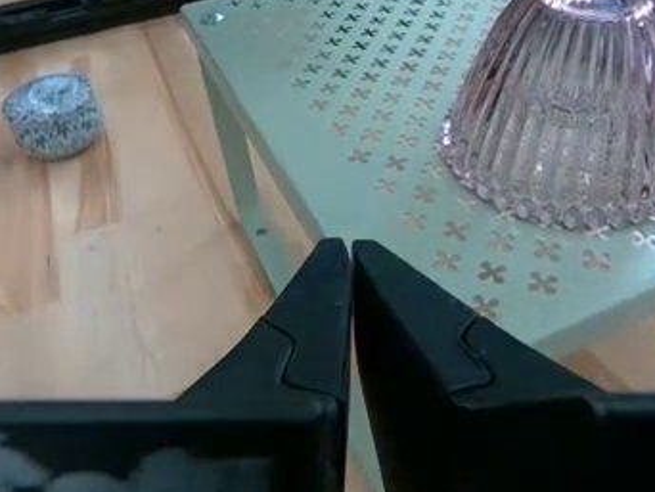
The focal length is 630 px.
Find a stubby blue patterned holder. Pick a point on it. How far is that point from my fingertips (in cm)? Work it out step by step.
Where the fingertips would meet: pixel (363, 273), depth ≈ 10.9 cm
Stubby blue patterned holder: pixel (50, 110), depth ≈ 41.5 cm
Forward = object depth - fingertip depth = 41.5 - 10.9 = 30.6 cm
Right of the fingertips ≈ -17.9 cm
Down from the fingertips ≈ -5.7 cm
Total distance = √(forward² + right² + down²) = √(30.6² + (-17.9)² + (-5.7)²) = 35.9 cm
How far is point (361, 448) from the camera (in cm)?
25.6
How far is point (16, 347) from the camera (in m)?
0.311
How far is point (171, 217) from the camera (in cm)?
37.9
